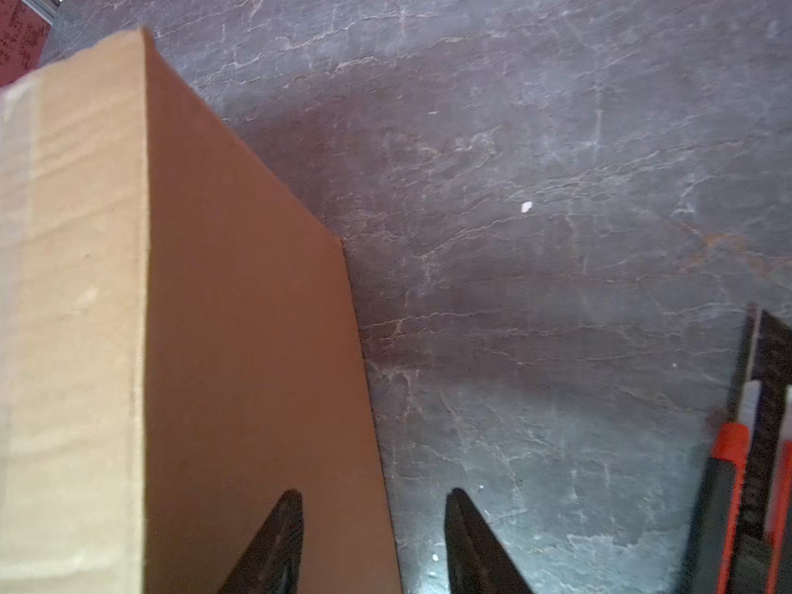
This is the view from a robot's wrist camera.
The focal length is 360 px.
> Which way and how far, horizontally and vertically, to line the fingers up with the box at (86, 330)?
7.0 cm left / 4.2 cm up.
> How far forward, along the gripper's axis, is the box at (86, 330) from the tips of the jaws?
1.8 cm.
> Tell me how much farther the gripper must advance to line up with the red-and-black utility knife at (762, 467).
4.9 cm.
> Is the red-and-black utility knife at (762, 467) leftward or rightward of the gripper?
Right.
